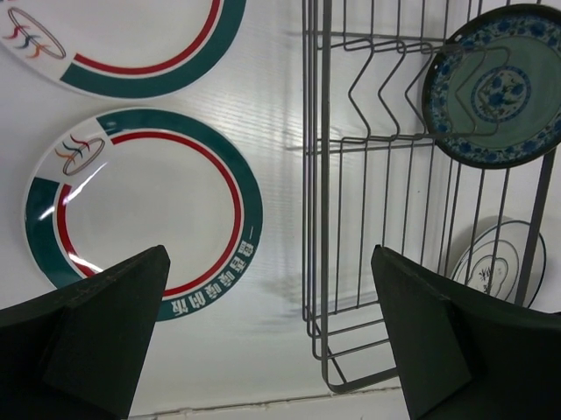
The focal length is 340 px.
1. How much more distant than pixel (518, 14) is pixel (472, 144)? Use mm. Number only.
51
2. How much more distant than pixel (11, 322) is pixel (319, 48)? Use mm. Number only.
260
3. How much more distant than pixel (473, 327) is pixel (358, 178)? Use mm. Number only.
315
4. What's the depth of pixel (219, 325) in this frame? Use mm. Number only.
378
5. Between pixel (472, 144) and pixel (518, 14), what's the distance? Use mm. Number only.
124
